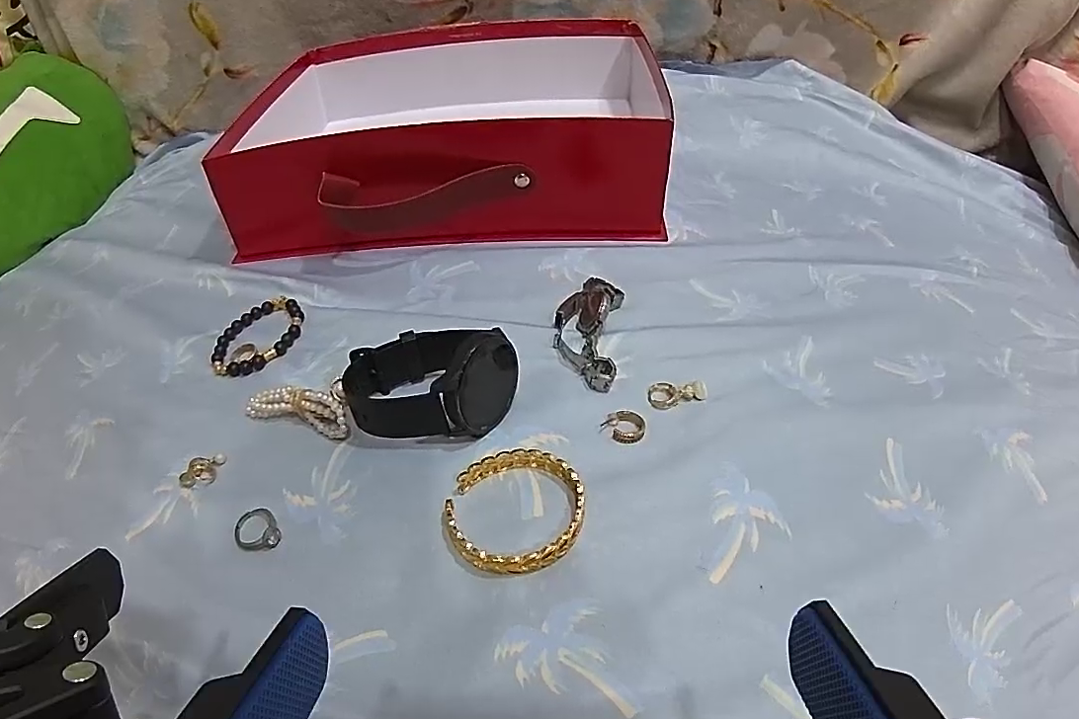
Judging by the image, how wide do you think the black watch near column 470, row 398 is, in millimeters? Roughly 83 millimeters.
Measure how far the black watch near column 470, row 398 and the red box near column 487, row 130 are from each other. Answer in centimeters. Roughly 18.8 centimeters.
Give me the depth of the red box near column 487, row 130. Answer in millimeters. Roughly 338 millimeters.
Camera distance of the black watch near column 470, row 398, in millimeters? Roughly 264 millimeters.
